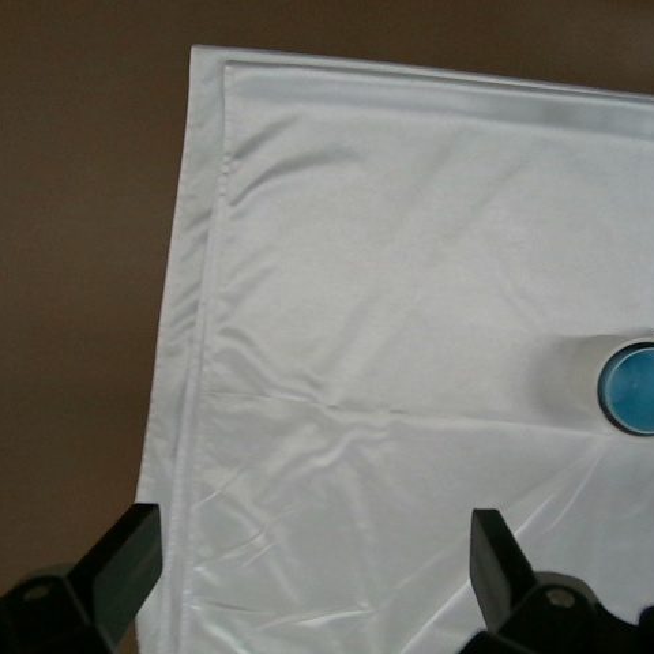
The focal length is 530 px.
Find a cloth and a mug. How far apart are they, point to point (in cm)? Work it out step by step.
Cloth: at (398, 235), depth ≈ 55.8 cm
Mug: at (641, 382), depth ≈ 52.7 cm
Offset across the image ≈ 28.5 cm
Depth offset = 55.8 - 52.7 = 3.1 cm
Total distance = √(offset across the image² + depth offset²) = √(28.5² + 3.1²) = 28.7 cm
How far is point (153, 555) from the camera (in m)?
0.146
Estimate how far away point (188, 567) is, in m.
0.599
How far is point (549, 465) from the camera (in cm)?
55.8
